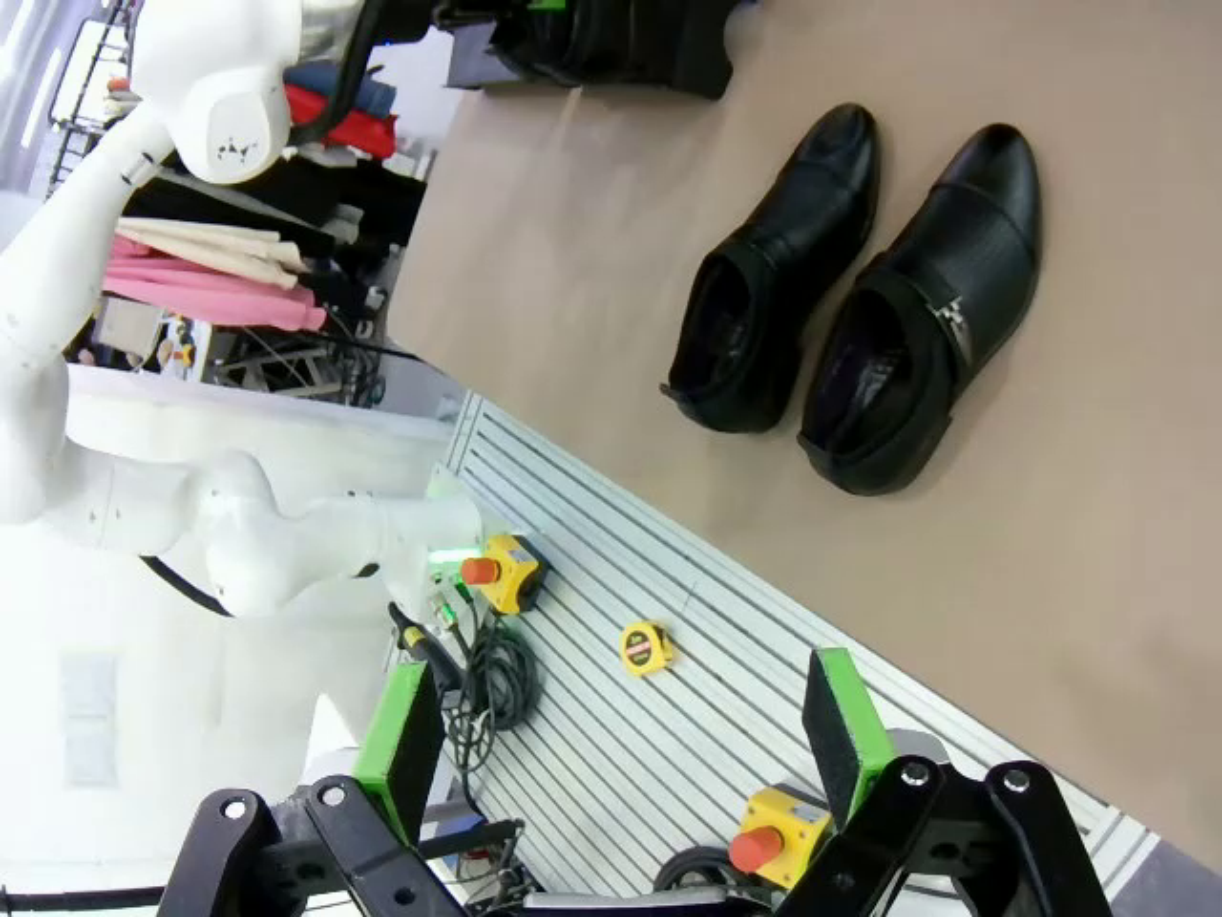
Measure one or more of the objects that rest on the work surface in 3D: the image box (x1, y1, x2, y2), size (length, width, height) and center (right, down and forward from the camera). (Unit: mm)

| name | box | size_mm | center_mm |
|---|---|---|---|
| black leather shoe | [800, 124, 1041, 495] | [263, 81, 96] | [210, -100, 392] |
| black leather shoe | [663, 105, 878, 432] | [264, 65, 99] | [128, -146, 475] |

